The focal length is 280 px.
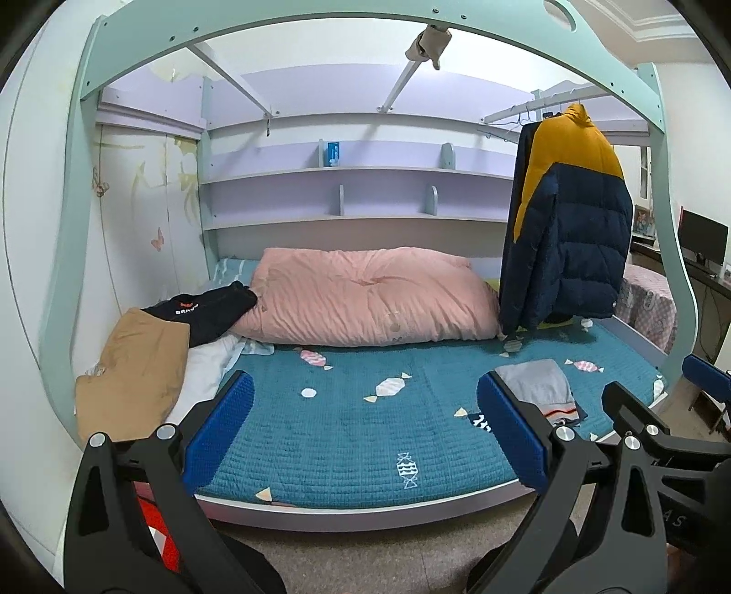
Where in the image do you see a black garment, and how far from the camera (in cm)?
[210,311], 89.2 cm

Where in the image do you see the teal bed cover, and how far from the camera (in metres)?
(347,434), 0.638 metres

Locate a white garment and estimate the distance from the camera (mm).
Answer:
[203,379], 717 mm

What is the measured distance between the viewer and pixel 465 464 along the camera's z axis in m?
0.532

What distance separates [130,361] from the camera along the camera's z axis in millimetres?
547

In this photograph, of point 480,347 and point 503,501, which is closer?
point 503,501

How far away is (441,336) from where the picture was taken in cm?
97.6

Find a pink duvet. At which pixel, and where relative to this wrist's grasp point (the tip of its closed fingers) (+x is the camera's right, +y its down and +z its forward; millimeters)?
(366, 297), offset (-1, -28, 851)

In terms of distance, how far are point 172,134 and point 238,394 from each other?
1350 mm

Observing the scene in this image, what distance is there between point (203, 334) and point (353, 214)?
3.065 ft

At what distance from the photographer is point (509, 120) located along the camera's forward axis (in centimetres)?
128.2

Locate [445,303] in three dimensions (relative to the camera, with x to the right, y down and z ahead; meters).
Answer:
(0.272, 0.026, 0.949)

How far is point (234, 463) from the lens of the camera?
1.662 feet

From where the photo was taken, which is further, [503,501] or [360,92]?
[360,92]

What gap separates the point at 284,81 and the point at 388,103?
57.0 centimetres

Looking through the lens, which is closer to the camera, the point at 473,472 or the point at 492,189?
the point at 473,472

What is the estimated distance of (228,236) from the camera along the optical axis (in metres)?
1.439

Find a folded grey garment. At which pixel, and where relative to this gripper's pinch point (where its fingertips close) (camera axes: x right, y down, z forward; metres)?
(539, 389), offset (0.488, 0.228, 0.521)

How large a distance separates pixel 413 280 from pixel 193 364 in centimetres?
79.9

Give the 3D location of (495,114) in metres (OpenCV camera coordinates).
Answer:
(0.679, -0.951, 1.143)

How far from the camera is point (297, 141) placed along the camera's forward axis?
130.0 cm

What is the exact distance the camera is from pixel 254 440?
1.924 feet
